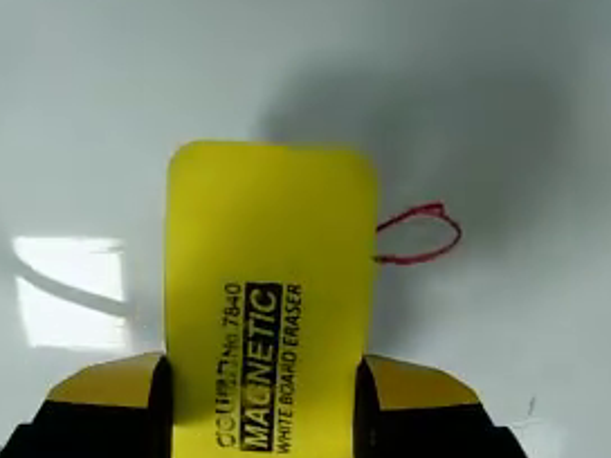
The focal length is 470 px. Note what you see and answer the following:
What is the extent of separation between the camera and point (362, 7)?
162 millimetres

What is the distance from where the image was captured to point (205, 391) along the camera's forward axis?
99 millimetres

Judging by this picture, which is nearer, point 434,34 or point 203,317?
point 203,317

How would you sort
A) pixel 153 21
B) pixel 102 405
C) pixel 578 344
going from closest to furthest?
pixel 102 405 < pixel 153 21 < pixel 578 344

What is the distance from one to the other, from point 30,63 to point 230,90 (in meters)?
0.083

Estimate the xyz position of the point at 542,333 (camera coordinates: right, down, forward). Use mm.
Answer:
(107, 50, 193)

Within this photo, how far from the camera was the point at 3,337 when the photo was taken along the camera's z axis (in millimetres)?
175

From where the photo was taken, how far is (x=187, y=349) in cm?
9.9

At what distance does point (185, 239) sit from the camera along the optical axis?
9.7 centimetres

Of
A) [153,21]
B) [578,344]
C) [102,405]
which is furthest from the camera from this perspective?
[578,344]

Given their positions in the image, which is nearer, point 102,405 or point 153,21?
point 102,405

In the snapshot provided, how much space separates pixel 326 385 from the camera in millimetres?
101

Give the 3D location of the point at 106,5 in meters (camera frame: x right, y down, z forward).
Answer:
(-0.076, -0.084, 0.154)

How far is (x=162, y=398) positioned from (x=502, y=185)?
0.147 metres

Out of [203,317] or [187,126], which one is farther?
[187,126]

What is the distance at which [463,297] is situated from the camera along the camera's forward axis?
18.6 cm

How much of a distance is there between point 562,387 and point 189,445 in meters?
0.184

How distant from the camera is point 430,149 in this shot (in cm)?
17.3

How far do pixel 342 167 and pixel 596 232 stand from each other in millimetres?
153

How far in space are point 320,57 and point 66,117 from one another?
100mm

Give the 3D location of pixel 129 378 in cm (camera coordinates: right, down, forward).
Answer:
(-3.5, 3.2, 8.9)

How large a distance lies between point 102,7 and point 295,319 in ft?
0.455

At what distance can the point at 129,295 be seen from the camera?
6.91 inches
